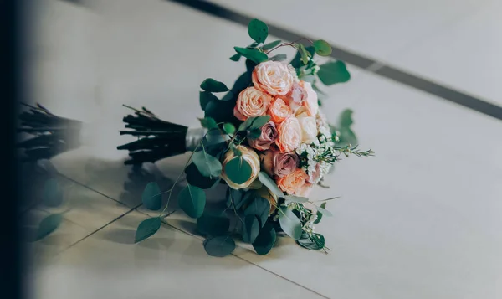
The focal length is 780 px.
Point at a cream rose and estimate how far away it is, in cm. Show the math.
Position in the image: (273, 78)
Opposite edges: (253, 71), (292, 85)
Apparent span = √((292 - 253)² + (85 - 71)²) = 41 px
Actual span ≈ 5.9 cm
Distance from the camera = focal length × actual span / apparent span = 780 × 5.9 / 41 = 112.2 cm
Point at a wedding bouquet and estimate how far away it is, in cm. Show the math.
Position in the image: (252, 150)
Opposite edges: (139, 240), (330, 47)
Apparent span = √((330 - 139)² + (240 - 47)²) = 272 px
Actual span ≈ 39.2 cm
Distance from the camera = focal length × actual span / apparent span = 780 × 39.2 / 272 = 112.4 cm
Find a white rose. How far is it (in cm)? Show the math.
Position in the image: (307, 128)
Opposite edges: (304, 113), (310, 142)
Apparent span = √((310 - 304)² + (142 - 113)²) = 30 px
Actual span ≈ 4.3 cm
Distance from the camera = focal length × actual span / apparent span = 780 × 4.3 / 30 = 111.8 cm
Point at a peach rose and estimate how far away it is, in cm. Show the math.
Position in the image: (248, 159)
Opposite edges: (233, 188), (250, 148)
Apparent span = √((250 - 233)² + (188 - 148)²) = 43 px
Actual span ≈ 6.1 cm
Distance from the camera = focal length × actual span / apparent span = 780 × 6.1 / 43 = 110.7 cm
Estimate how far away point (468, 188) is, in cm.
139.9
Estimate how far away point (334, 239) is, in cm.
121.0
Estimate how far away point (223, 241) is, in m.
1.130
